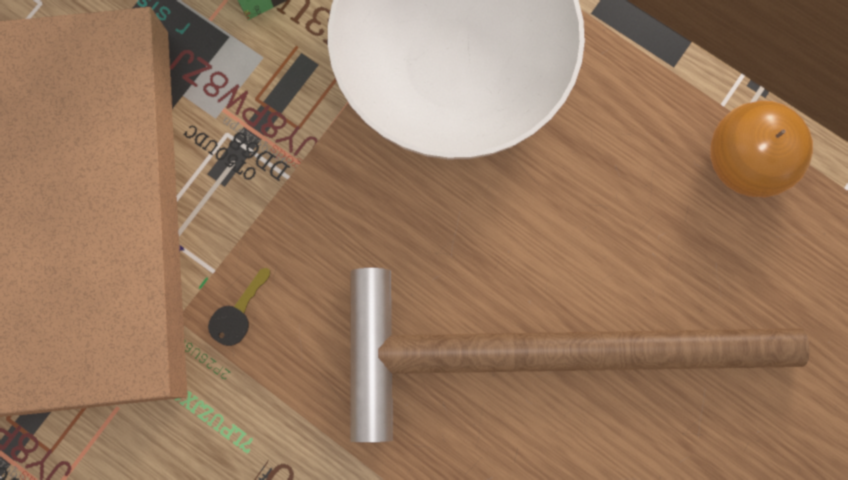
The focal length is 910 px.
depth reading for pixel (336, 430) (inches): 24
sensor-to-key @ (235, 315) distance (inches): 24
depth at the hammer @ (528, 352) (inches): 23
